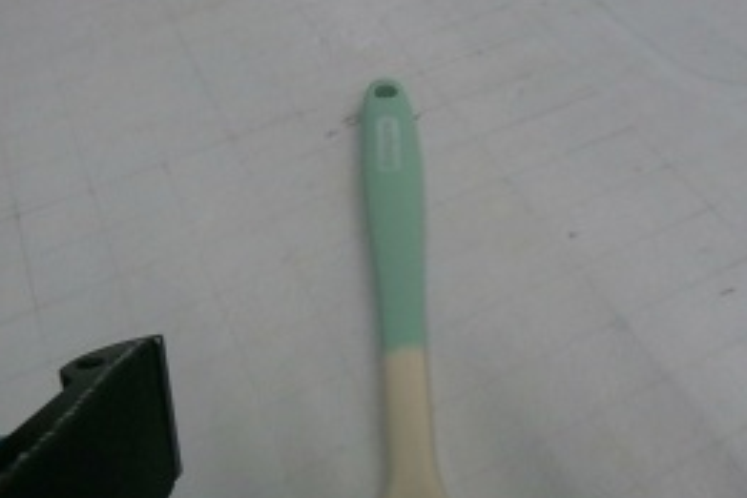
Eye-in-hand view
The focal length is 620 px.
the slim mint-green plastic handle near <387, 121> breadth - 1.6 cm
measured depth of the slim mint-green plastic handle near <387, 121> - 19.9 cm
